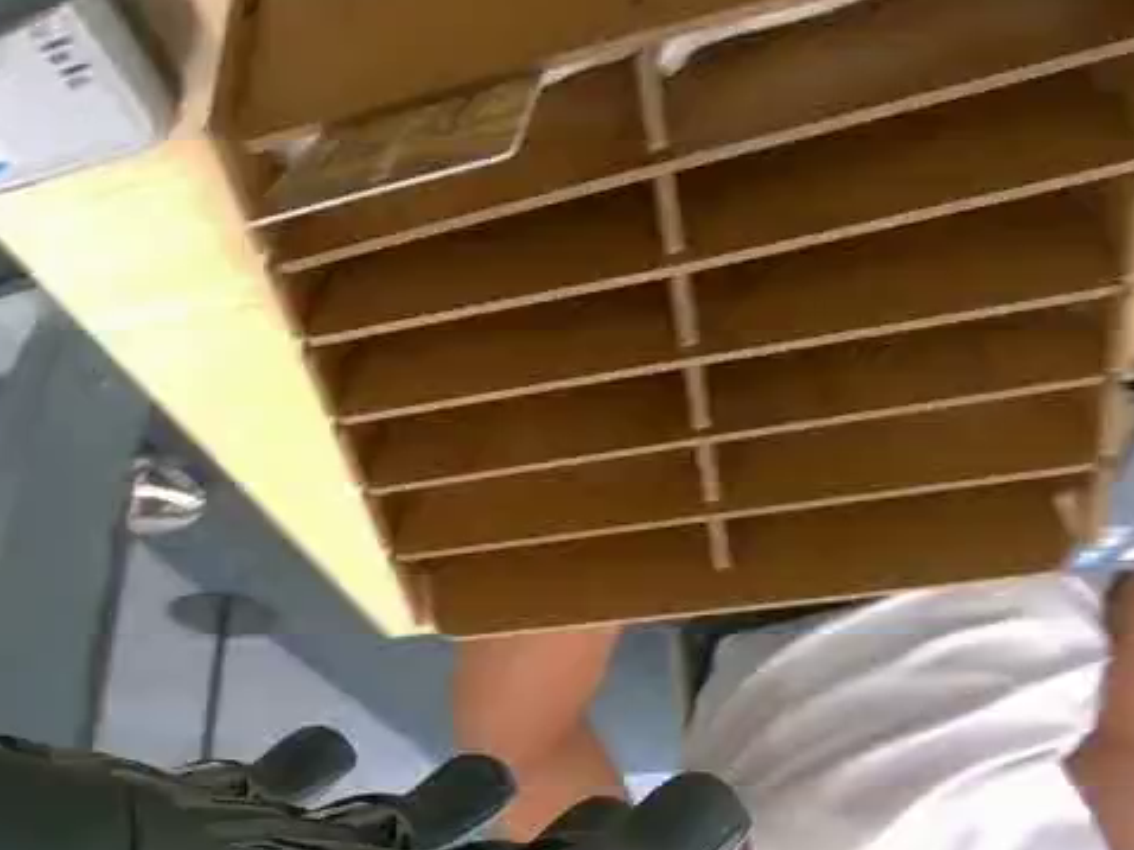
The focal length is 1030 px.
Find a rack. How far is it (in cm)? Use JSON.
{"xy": [710, 343], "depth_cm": 27.0}
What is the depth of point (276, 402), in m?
0.477
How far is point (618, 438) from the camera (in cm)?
29.7
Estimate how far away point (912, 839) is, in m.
0.696
